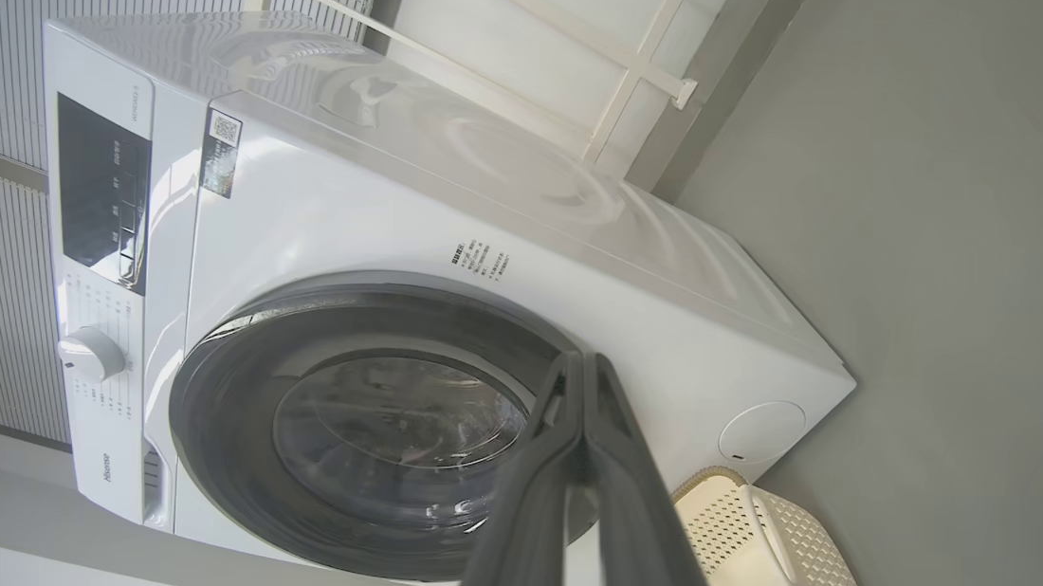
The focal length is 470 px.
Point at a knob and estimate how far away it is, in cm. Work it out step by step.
Pixel: (91, 357)
Endpoints: (78, 329), (103, 380)
Apparent size = sqrt((103 - 78)^2 + (380 - 329)^2) = 57 px
True size ≈ 5.2 cm
Distance from the camera = focal length * true size / apparent size = 470 * 5.2 / 57 = 42.9 cm
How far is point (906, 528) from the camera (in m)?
0.46
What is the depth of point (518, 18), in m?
1.15
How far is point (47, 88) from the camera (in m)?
0.33
